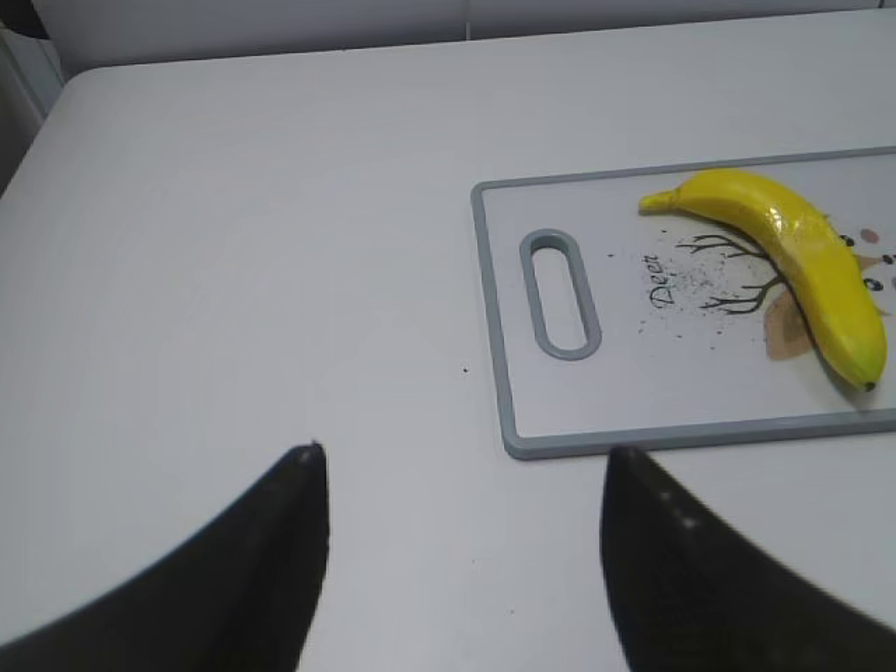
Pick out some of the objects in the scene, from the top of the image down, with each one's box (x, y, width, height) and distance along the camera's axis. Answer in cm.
1. white cutting board: [473, 148, 423, 311], 40.4 cm
2. yellow banana: [640, 169, 248, 222], 37.8 cm

